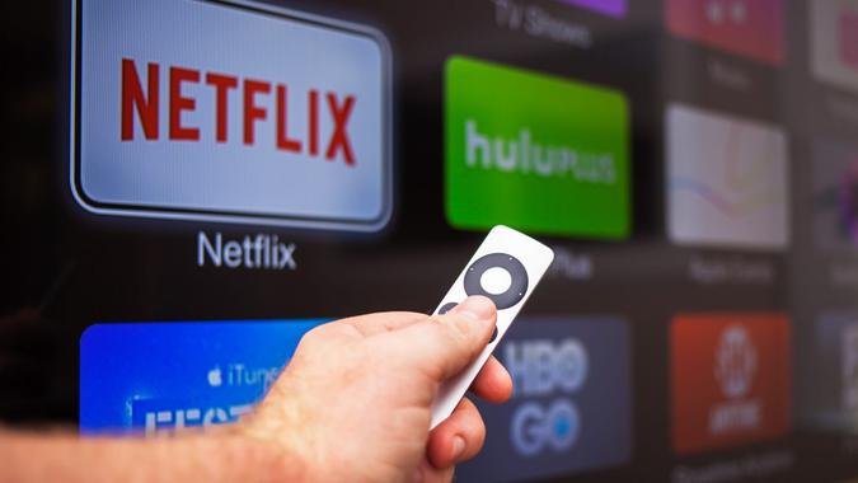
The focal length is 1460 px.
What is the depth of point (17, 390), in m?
0.656
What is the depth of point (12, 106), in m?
0.657
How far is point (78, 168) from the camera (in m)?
0.679
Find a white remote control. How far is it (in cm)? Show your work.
Position in the image: (501, 285)
Edge pixels: (432, 427), (521, 234)
Span in the image = √((521 − 432)² + (427 − 234)²) = 213 px
Actual span ≈ 10.3 cm
Distance from the camera = focal length × actual span / span in the image = 1460 × 10.3 / 213 = 70.6 cm
